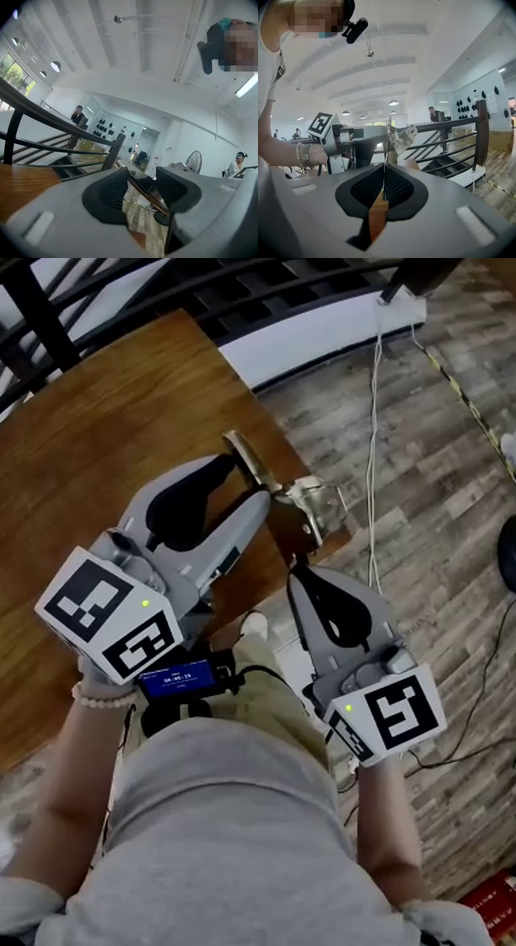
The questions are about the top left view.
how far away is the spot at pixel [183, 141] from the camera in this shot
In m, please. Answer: 1.36 m.
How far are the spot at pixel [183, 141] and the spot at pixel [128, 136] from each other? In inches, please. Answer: 101 in.
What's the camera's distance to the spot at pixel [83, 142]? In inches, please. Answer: 135 in.
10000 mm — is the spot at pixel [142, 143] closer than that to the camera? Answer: Yep.
